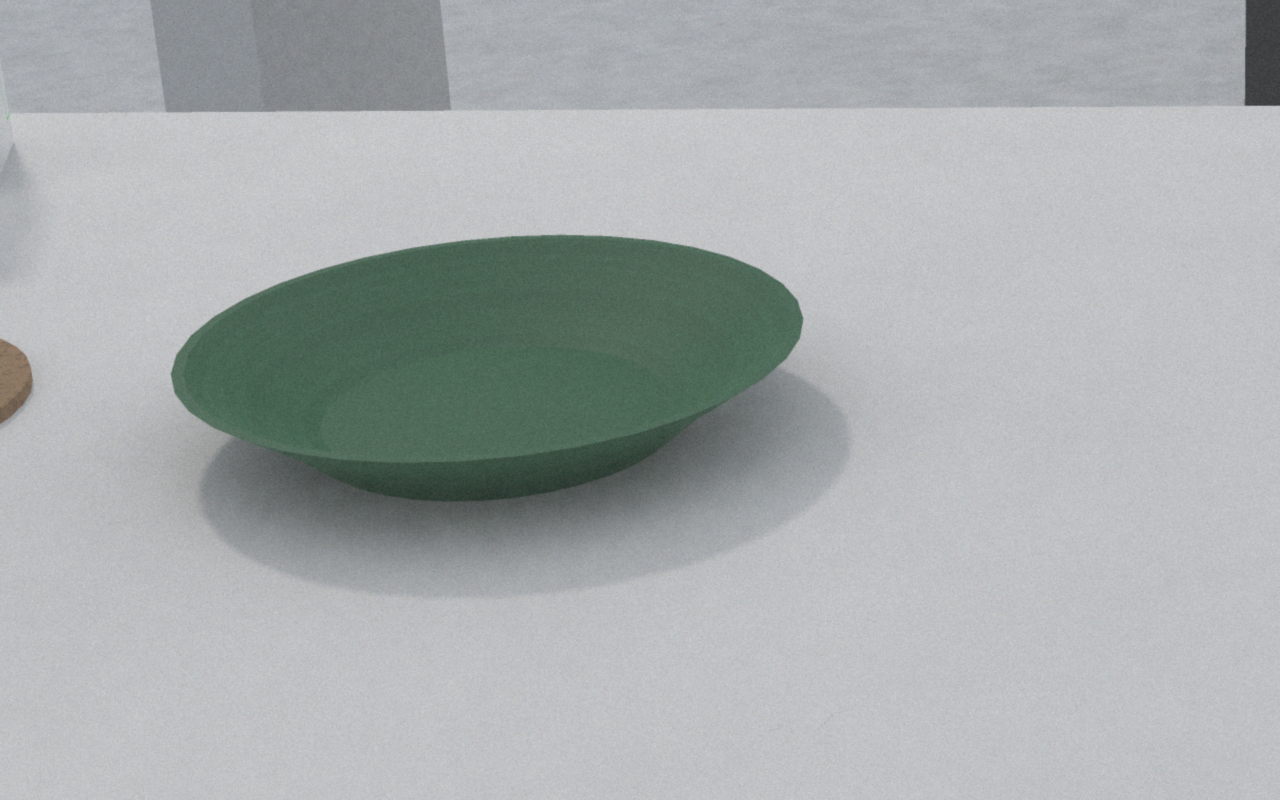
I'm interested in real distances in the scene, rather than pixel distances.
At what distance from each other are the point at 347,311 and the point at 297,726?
7.88 inches

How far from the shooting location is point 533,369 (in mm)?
703

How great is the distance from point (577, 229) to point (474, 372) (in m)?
0.127

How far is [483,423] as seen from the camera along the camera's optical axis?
0.671 metres

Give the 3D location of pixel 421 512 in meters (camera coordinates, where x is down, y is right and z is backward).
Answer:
(0.026, -0.051, -0.634)

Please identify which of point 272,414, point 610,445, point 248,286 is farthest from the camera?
point 248,286

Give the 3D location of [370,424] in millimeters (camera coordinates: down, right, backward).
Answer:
(6, -67, -676)

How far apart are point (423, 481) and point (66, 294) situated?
217 mm

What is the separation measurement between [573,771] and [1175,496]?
0.558 feet

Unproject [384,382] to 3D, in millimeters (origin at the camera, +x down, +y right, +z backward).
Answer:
(-4, -66, -702)

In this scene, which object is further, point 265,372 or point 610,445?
point 265,372

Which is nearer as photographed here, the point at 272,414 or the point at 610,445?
the point at 610,445

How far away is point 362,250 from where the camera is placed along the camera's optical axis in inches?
32.14

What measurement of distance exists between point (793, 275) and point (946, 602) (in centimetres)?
21.3

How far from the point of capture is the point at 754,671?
1.799 ft

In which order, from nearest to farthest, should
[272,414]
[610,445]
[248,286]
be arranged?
[610,445] < [272,414] < [248,286]

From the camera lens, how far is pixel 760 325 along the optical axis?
0.679 meters

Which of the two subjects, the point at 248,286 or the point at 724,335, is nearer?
the point at 724,335

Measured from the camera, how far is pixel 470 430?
66.7 centimetres

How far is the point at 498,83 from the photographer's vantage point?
4334mm

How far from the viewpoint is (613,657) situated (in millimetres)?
558

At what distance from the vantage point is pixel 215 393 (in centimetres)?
66.2

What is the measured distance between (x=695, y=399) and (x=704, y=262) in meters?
0.062
